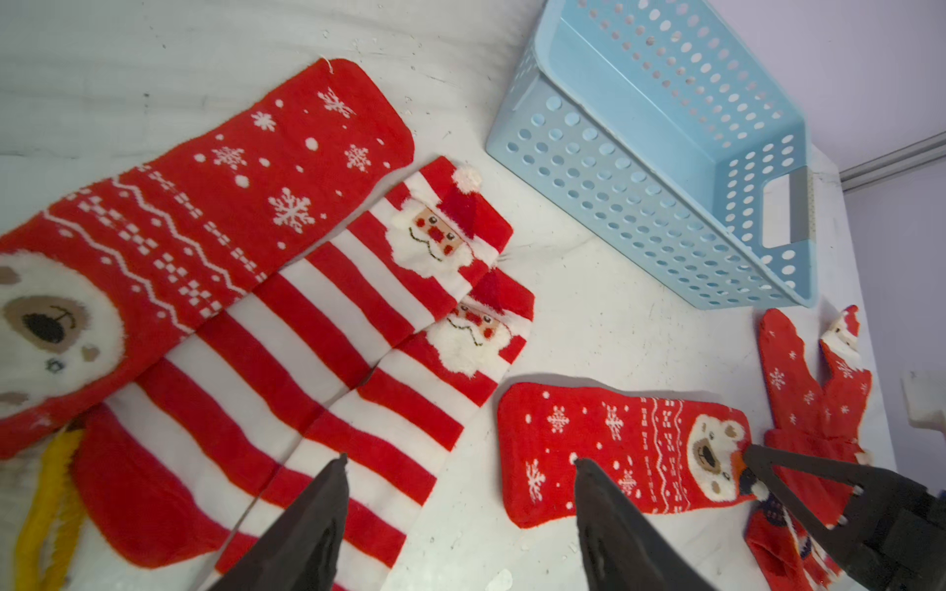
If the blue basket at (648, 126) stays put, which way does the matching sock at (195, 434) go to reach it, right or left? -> right
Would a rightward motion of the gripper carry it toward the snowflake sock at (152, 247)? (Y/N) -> N
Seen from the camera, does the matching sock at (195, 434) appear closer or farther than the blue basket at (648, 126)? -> closer
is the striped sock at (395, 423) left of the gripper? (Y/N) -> Y
